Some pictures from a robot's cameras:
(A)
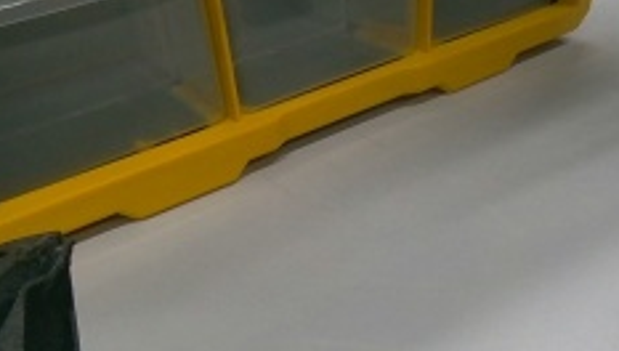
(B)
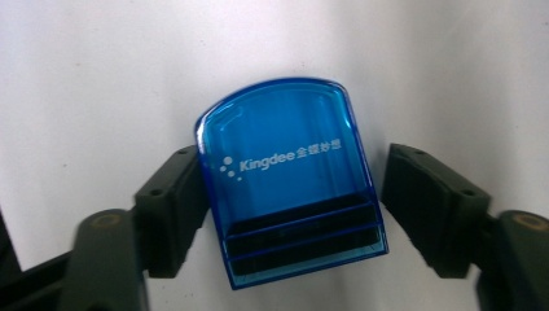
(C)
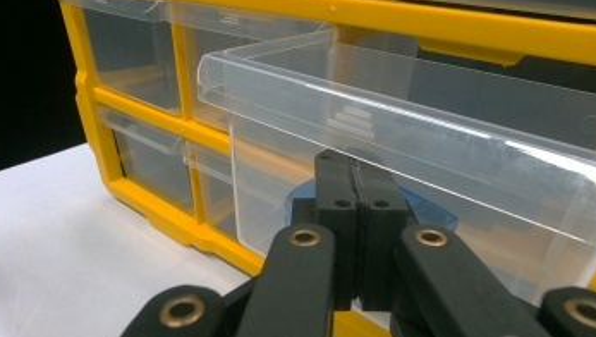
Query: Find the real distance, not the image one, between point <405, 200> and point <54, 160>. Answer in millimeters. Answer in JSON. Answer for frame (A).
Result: {"estimate_mm": 148}
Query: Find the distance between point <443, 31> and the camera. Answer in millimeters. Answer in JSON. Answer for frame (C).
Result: {"estimate_mm": 145}
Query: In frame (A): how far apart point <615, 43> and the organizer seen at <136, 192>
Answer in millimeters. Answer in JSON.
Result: {"estimate_mm": 325}
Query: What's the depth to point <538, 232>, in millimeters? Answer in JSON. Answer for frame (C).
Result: {"estimate_mm": 85}
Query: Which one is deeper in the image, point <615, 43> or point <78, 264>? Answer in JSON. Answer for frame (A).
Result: {"estimate": "point <615, 43>"}
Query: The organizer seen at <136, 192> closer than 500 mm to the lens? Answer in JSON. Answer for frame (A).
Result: {"estimate": true}
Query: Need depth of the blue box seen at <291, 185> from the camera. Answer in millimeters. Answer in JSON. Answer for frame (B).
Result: {"estimate_mm": 94}
